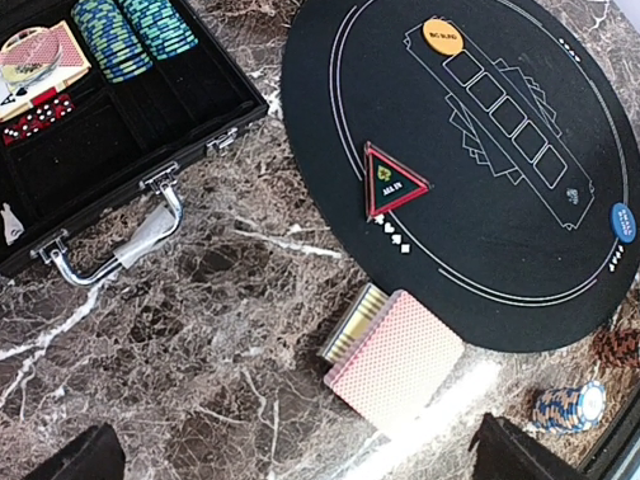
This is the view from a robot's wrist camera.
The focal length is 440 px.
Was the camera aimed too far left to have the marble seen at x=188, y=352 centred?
no
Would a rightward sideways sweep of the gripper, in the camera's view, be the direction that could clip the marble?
no
